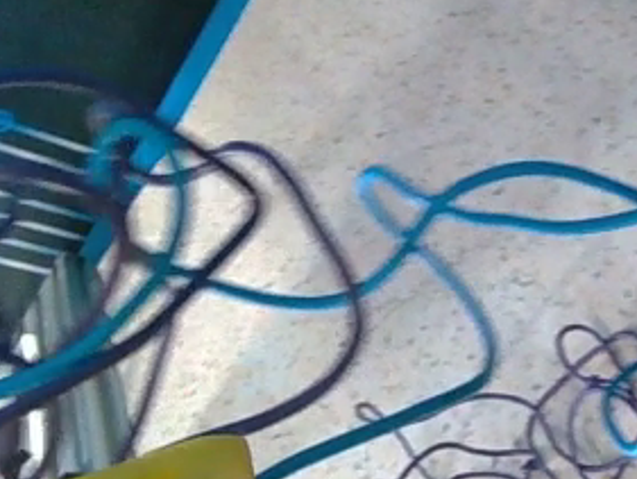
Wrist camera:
(1) What depth would a depth sensor at the camera report for point (522, 416)? I need it in centimetres. Leave out the unit.
Solution: 28.9
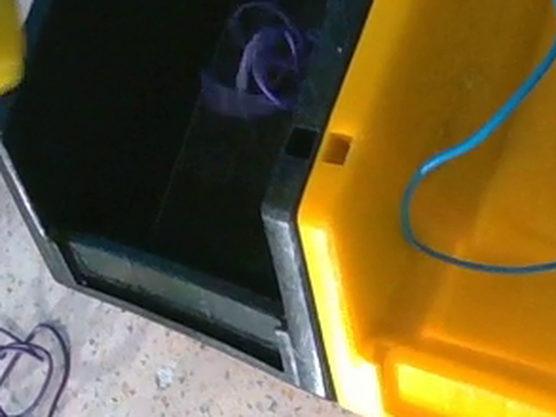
(2) What depth would a depth sensor at the camera report for point (175, 383)? I need it in centimetres. Leave out the unit.
Solution: 26.3
